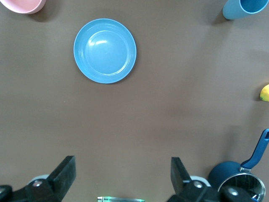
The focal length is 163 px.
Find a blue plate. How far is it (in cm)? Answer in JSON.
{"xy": [105, 50], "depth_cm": 53.2}
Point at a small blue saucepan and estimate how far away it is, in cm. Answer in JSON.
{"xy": [242, 177], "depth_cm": 56.0}
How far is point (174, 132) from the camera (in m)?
0.601
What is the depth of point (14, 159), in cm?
61.8
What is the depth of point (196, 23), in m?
0.523
